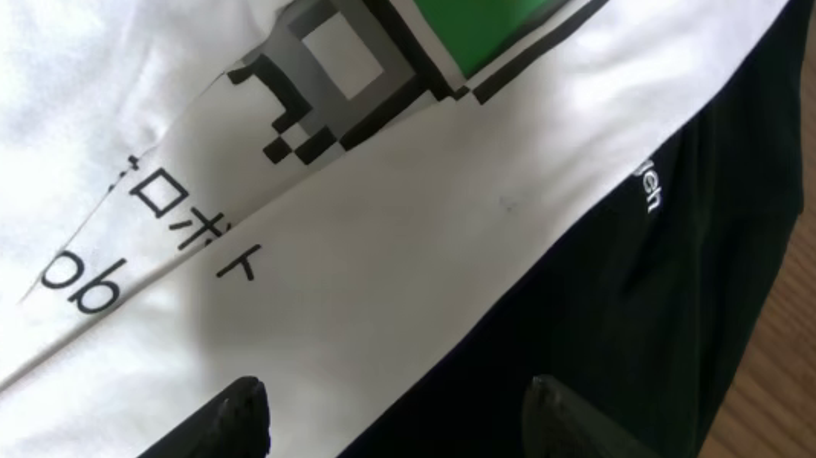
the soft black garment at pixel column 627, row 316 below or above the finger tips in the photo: above
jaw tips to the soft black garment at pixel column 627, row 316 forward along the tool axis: 7.6 cm
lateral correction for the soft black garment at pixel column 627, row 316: right
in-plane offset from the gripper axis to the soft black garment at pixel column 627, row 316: 8.4 cm right, 3.6 cm down
